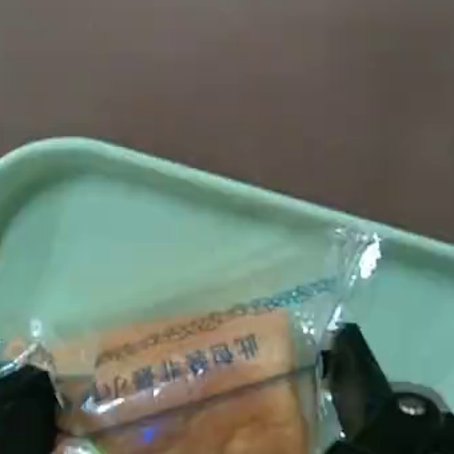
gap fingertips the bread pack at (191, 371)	0.9 inches.
